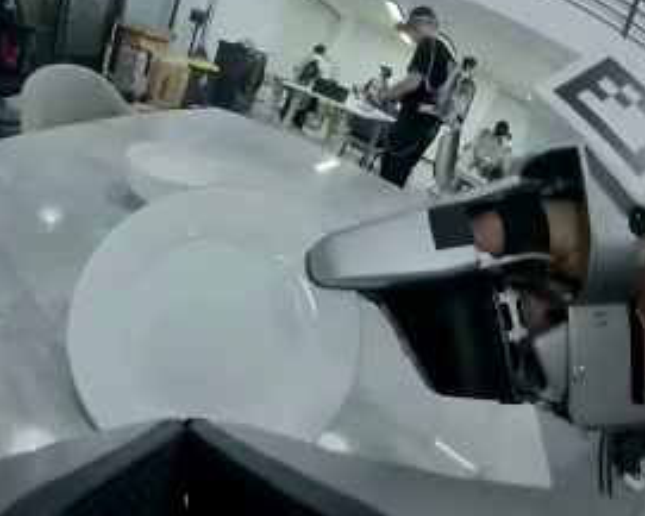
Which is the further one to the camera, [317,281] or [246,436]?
[317,281]

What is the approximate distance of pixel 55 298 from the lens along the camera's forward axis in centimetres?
19.3

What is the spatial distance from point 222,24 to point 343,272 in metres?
4.87

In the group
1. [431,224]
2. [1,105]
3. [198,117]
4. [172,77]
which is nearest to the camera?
[431,224]

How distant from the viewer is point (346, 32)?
4.70 m

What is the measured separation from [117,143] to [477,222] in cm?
45.6

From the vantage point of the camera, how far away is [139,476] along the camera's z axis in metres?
0.07

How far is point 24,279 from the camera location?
18.8 centimetres

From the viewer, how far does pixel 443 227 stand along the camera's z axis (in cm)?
15.9

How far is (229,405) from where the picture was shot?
0.17 m

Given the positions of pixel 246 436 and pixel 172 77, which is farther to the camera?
pixel 172 77

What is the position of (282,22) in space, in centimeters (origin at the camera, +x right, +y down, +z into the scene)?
(-36.3, -335.3, 465.3)

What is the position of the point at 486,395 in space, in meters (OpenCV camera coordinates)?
(0.089, 0.070, 0.192)

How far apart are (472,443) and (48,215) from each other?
41.3 cm

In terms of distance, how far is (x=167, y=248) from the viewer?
17.6 centimetres

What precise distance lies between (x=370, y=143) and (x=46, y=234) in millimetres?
3170

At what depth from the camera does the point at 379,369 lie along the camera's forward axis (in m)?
0.31

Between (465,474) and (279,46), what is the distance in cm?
550.0

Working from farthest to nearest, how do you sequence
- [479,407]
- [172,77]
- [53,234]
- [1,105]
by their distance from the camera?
[172,77]
[1,105]
[479,407]
[53,234]

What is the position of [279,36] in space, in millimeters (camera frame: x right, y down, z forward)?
(-419, -3136, 4684)

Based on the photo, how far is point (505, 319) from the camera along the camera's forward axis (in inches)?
7.31

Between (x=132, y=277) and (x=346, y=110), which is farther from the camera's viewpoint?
(x=346, y=110)

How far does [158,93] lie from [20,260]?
11.897 feet
